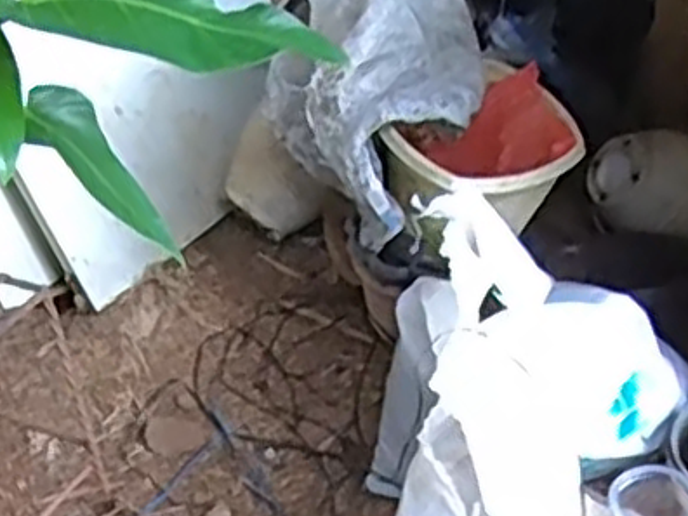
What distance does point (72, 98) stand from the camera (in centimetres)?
75.7

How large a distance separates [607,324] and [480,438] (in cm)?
22.2

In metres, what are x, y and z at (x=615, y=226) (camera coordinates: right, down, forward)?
(0.358, -0.041, 1.354)

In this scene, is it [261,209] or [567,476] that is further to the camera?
[261,209]

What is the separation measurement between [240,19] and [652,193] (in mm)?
817

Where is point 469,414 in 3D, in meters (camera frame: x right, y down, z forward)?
(0.103, 0.128, 0.835)

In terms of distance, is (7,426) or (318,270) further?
(318,270)

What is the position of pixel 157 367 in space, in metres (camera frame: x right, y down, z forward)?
(-0.248, 0.145, 1.356)

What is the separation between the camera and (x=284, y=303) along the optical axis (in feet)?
4.789

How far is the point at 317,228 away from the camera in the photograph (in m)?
1.567

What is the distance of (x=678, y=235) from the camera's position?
4.297 feet

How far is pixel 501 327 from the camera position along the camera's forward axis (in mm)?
857

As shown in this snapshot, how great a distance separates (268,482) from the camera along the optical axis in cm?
117.3

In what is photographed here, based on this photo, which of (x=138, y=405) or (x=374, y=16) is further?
(x=138, y=405)

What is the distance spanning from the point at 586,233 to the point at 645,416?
0.501 meters

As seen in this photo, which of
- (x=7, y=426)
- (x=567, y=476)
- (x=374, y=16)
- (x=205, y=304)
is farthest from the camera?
(x=205, y=304)

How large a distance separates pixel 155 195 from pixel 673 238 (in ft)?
2.393

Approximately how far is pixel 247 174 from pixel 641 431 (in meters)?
0.730

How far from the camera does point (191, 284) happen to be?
4.885ft

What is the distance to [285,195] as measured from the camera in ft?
4.878

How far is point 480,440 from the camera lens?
833 mm

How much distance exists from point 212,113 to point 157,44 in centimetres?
99.5

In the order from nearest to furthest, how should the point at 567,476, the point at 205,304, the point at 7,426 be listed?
the point at 567,476, the point at 7,426, the point at 205,304
